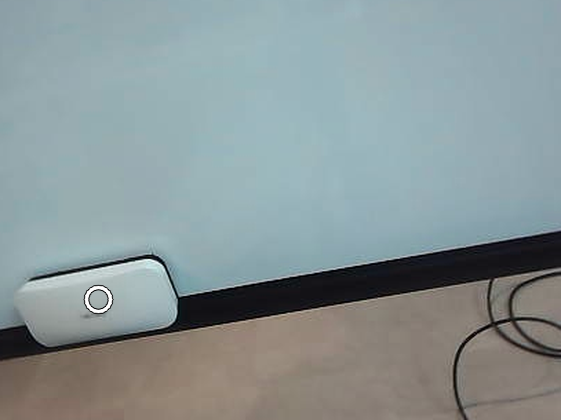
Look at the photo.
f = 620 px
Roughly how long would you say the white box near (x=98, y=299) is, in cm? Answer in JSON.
{"estimate_cm": 13}
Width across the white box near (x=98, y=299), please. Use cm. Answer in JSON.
{"estimate_cm": 6}
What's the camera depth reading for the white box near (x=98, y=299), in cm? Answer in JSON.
{"estimate_cm": 50}
